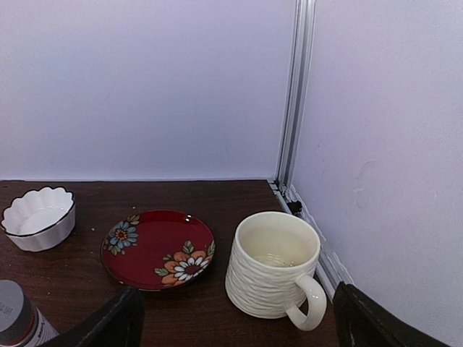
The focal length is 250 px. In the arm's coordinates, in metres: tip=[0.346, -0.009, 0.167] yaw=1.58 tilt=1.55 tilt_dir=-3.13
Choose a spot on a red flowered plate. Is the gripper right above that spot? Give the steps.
Red flowered plate: pixel (156, 249)
Spot straight below the gripper: below the picture
Error right in the picture: about -0.104 m
Error up in the picture: about 0.180 m
Picture right, in the arm's axes = (cos(yaw), sin(yaw)) = (cos(1.58), sin(1.58)) = (-0.009, 1.000)
Picture up, in the arm's axes = (-sin(yaw), cos(yaw)) = (-1.000, -0.009)
Move = error right * picture right + error up * picture up = -0.104 * (-0.009, 1.000) + 0.180 * (-1.000, -0.009) = (-0.179, -0.106) m
New position = tip + move = (0.346, -0.009) + (-0.179, -0.106) = (0.167, -0.115) m
Length of the move = sqrt((-0.179)^2 + (-0.106)^2) = 0.208 m
Lined up (within 0.02 m)? 0.208 >= 0.02, so no
